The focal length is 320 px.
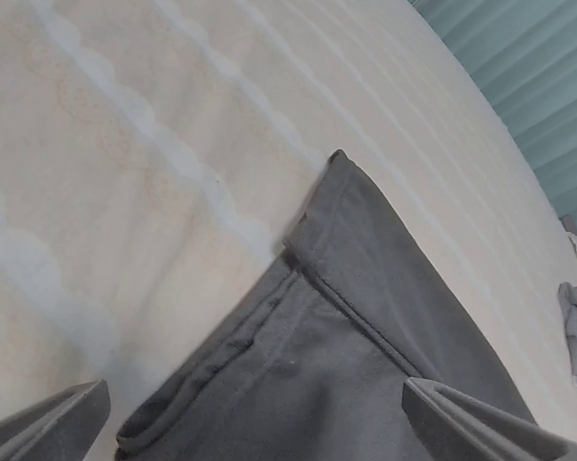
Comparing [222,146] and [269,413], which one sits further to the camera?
[222,146]

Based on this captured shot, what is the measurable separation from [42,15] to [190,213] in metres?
0.131

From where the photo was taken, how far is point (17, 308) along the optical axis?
79 millimetres

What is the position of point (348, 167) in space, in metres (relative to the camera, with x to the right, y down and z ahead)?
(0.041, -0.043, 0.218)

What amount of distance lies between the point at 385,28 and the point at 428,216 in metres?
0.393

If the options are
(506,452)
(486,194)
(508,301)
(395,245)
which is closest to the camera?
(506,452)

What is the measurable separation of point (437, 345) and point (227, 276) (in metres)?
0.151

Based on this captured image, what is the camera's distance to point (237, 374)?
0.383ft

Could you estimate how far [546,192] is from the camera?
1.469 meters

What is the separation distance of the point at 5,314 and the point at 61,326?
0.018 meters

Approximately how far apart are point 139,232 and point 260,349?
67mm

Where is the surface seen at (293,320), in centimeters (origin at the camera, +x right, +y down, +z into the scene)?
(0.3, 4.0, 14.2)

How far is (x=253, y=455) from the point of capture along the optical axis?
10.4 centimetres

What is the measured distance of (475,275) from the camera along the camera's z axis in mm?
291

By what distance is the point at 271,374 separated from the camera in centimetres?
12.4

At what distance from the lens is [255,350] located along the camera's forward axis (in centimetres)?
12.6

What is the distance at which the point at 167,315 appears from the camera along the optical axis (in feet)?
0.360

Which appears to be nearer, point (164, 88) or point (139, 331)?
point (139, 331)

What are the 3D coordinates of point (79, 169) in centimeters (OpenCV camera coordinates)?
(-8.0, -2.4, 10.8)

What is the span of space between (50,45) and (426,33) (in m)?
0.989

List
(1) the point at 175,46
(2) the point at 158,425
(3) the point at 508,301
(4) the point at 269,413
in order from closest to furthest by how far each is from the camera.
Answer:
(2) the point at 158,425, (4) the point at 269,413, (1) the point at 175,46, (3) the point at 508,301

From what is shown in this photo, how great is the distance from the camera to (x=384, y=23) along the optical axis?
502mm

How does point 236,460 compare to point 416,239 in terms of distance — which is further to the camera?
point 416,239
